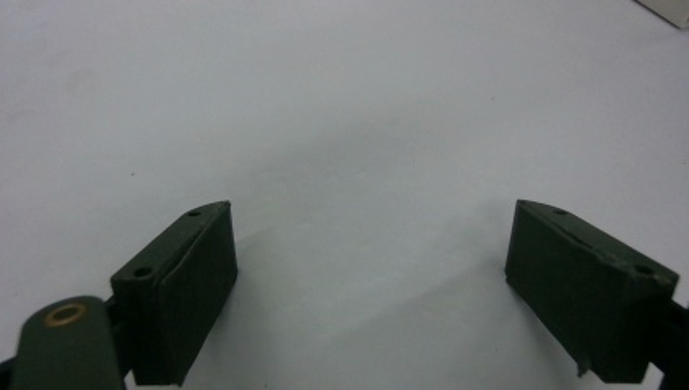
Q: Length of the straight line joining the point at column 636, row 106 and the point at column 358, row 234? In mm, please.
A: That's roughly 162 millimetres.
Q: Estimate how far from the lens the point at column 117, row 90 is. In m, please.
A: About 0.181 metres from the camera.
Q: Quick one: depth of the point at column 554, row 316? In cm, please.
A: The depth is 8.6 centimetres.
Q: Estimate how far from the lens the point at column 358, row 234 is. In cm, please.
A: It's roughly 14.4 centimetres from the lens.
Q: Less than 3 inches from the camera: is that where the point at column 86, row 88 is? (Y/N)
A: N
